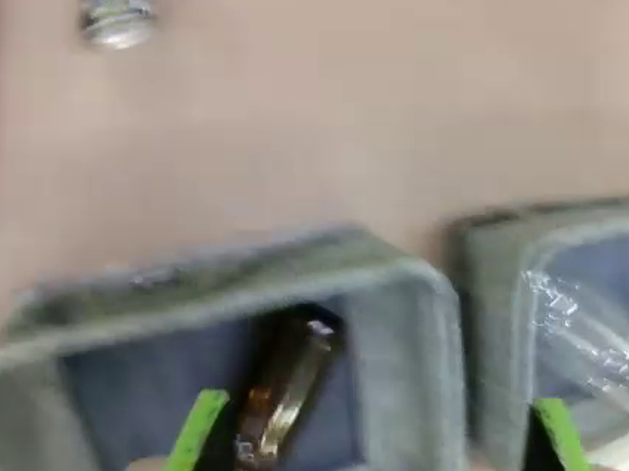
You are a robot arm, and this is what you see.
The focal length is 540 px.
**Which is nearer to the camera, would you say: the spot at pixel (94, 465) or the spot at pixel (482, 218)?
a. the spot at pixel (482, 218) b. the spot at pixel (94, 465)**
b

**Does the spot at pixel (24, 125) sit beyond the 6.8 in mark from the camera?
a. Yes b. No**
a

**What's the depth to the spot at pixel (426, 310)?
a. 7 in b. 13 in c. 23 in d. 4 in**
b

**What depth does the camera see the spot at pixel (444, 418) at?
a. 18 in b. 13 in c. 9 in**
b

